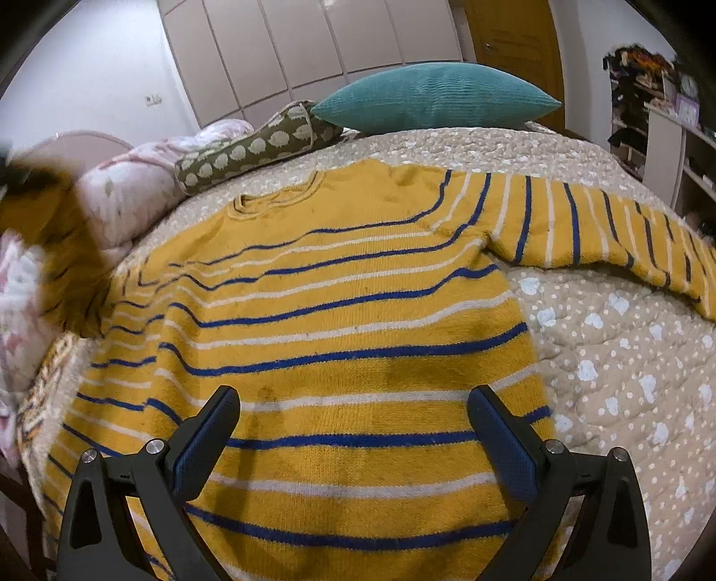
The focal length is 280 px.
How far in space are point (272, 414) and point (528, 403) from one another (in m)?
0.113

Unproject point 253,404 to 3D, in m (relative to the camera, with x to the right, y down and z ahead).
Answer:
(-0.050, 0.048, 0.125)

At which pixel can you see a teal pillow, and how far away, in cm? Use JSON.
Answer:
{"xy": [439, 98], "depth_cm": 33.1}

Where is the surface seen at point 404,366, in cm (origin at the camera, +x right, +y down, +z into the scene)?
(2.2, 2.6, 11.6)

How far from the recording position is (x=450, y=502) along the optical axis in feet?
0.244

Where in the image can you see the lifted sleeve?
(67, 259)

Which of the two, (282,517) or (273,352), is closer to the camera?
(282,517)

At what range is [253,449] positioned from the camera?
0.106 m

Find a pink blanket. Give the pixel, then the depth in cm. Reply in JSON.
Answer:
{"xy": [130, 188], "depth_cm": 43.9}

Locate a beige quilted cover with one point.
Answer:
(627,358)

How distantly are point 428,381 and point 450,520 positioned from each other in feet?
0.193

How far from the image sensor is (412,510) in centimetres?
7.6

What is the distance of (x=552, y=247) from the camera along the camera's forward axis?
0.140 meters

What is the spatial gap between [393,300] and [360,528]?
11.0 cm

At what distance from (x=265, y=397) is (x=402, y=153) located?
0.365 metres

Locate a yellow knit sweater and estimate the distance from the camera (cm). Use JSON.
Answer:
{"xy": [349, 322], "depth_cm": 14.2}

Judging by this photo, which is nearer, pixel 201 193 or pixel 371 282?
pixel 371 282

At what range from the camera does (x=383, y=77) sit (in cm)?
35.8

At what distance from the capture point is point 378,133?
0.417 meters

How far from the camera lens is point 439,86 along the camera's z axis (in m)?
0.323

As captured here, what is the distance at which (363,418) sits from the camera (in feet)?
0.345

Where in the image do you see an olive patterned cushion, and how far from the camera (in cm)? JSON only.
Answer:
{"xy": [255, 148], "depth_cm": 46.6}

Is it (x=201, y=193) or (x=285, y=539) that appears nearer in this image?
(x=285, y=539)
